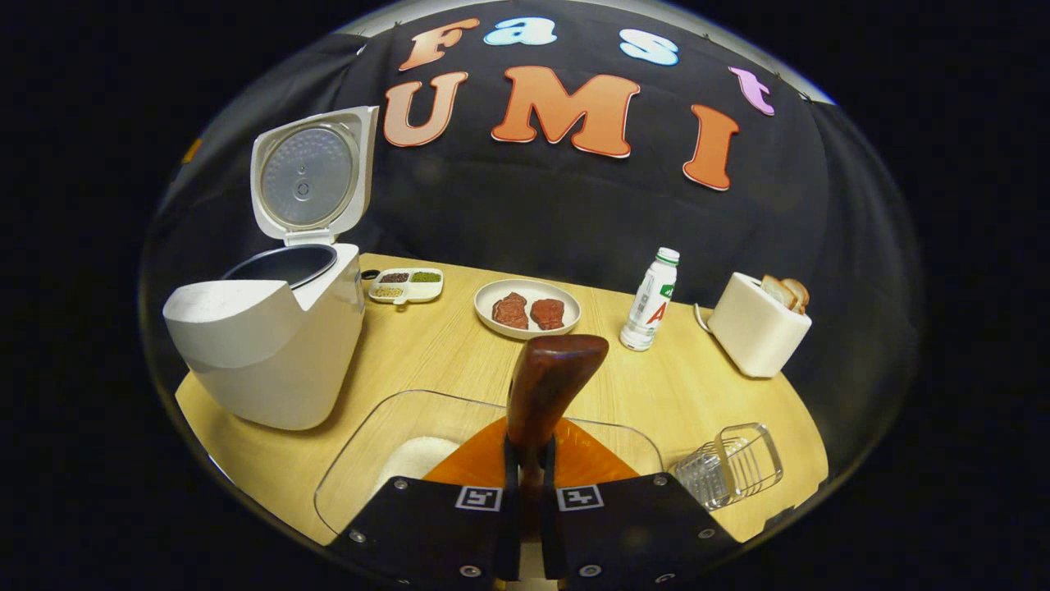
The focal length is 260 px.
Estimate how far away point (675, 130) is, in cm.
48.3
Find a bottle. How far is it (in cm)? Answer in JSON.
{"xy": [658, 284], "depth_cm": 38.4}
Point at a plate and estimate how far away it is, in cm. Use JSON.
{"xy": [534, 290], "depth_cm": 58.9}
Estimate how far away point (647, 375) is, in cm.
37.7
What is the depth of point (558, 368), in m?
0.08
